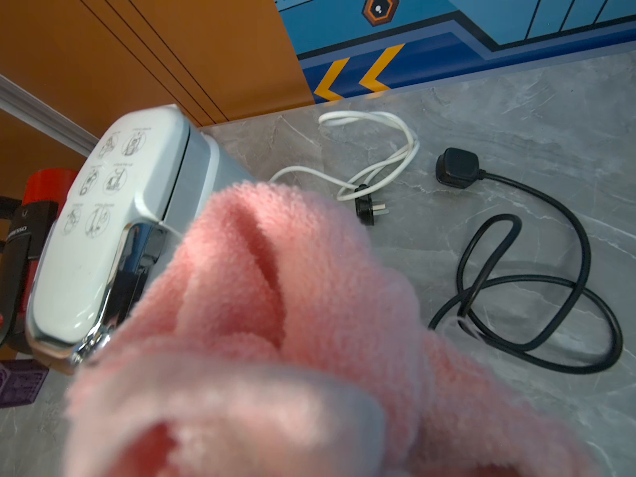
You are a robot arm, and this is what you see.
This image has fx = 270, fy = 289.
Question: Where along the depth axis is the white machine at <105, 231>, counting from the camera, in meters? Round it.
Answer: 0.18

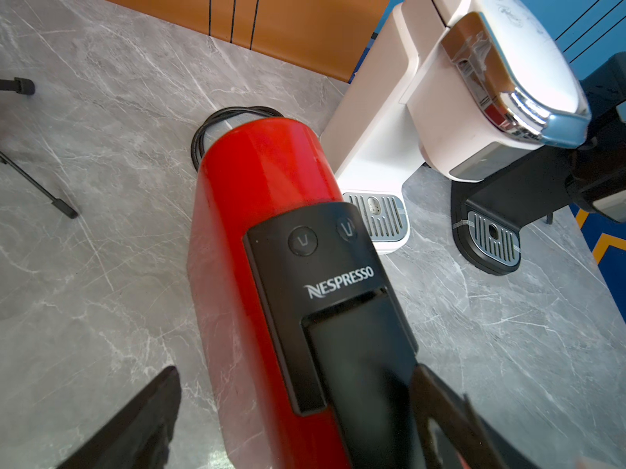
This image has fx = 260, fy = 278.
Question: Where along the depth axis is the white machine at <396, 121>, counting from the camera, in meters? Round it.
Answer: 0.29

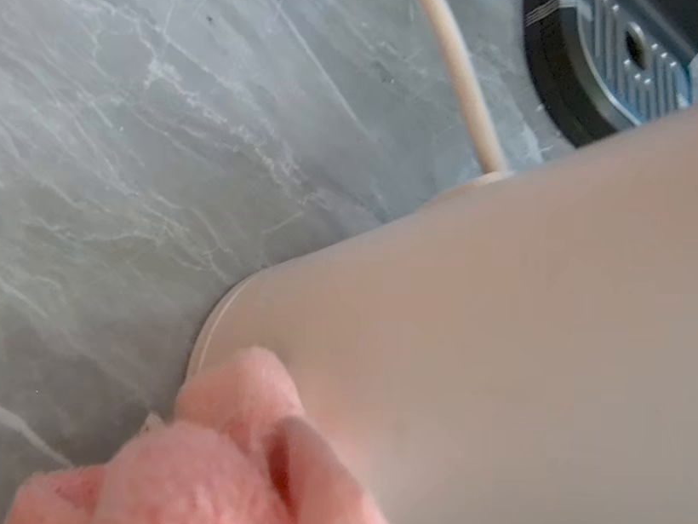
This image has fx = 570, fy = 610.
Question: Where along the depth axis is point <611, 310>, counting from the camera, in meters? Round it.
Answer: 0.08

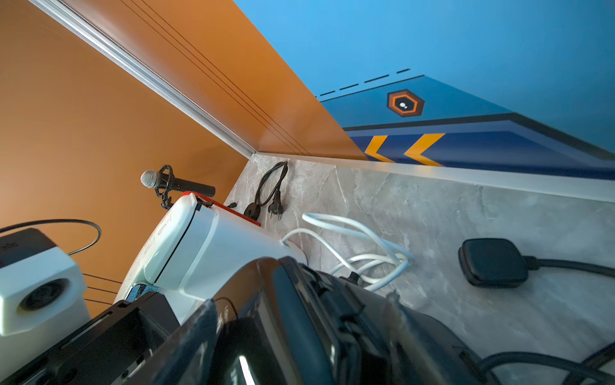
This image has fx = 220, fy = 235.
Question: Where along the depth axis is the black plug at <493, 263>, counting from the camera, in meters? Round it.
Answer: 0.20

